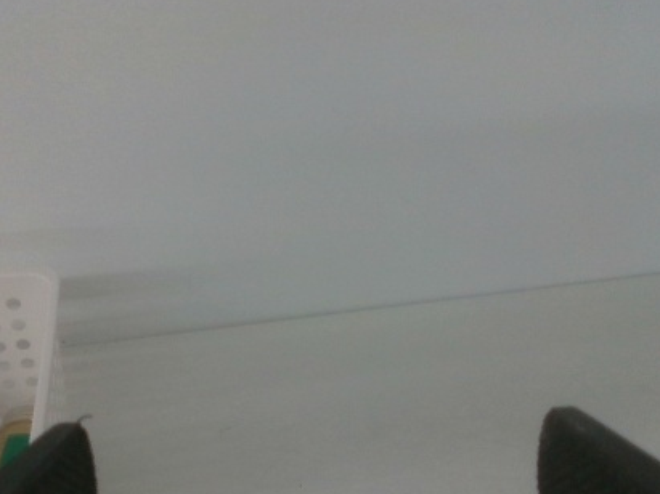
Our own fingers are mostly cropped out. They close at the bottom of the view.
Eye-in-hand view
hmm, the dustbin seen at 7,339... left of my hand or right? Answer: left
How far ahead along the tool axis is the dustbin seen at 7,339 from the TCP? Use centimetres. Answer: 33.8 centimetres
